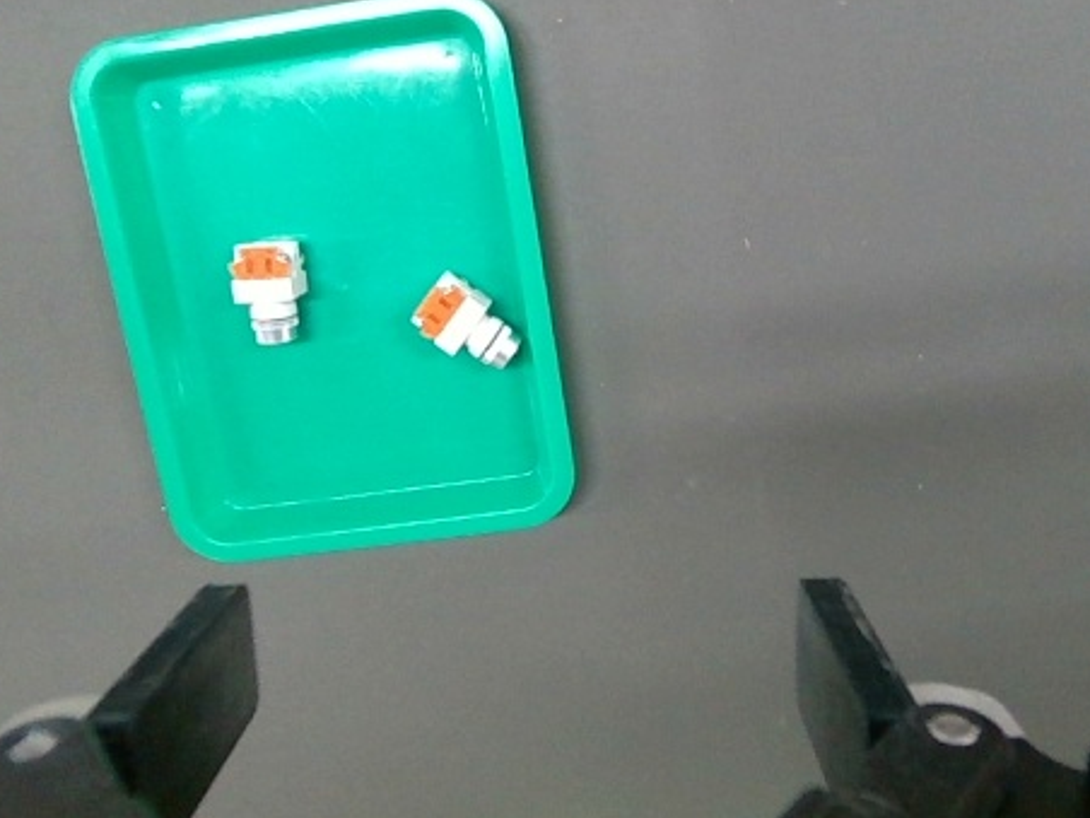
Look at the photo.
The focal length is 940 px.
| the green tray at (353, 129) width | 26 cm |
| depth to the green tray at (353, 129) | 57 cm |
